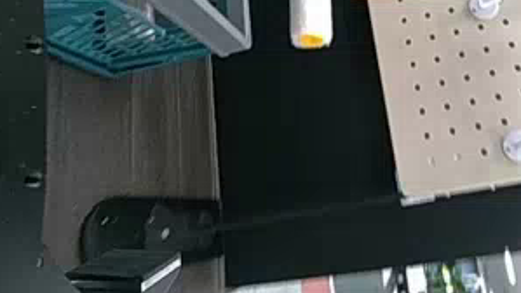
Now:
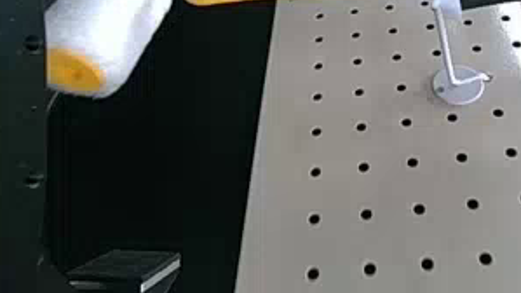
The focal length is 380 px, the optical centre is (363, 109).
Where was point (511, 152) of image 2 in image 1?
[511, 44]
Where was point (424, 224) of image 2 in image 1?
[469, 84]
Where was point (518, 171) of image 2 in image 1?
[514, 54]
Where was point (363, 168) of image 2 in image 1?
[436, 59]
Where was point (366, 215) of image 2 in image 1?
[442, 83]
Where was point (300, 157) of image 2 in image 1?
[403, 58]
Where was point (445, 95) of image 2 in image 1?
[476, 13]
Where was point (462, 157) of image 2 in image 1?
[486, 49]
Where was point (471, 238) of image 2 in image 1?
[492, 88]
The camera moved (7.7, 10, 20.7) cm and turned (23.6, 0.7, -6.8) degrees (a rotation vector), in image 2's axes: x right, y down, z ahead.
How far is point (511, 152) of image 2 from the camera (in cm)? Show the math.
Same point in image 1: (511, 44)
Lens distortion: small
Corrected for the turn = (511, 44) rotated by (-23.6, -0.7, 6.8) degrees = (506, 221)
Disparity in y = 221 - 152 = 69 px
Pixels from centre = 221 - 109 = 112 px
Depth = (focal length · move down - pixels from centre · move ahead) / disparity = (380 · 10 - 112 · 20.7) / 69 = (3800 - 2318.4) / 69 = 1481.6 / 69 = 21.5 cm
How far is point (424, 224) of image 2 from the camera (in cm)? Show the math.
Same point in image 1: (469, 84)
Lens distortion: small
Corrected for the turn = (469, 84) rotated by (-23.6, -0.7, 6.8) degrees = (464, 259)
Disparity in x = 464 - 424 = 40 px
Pixels from centre = 464 - 363 = 101 px
Depth = (focal length · move right - pixels from centre · move ahead) / disparity = (380 · 7.7 - 101 · 20.7) / 40 = (2926 - 2090.7) / 40 = 835.3 / 40 = 20.9 cm
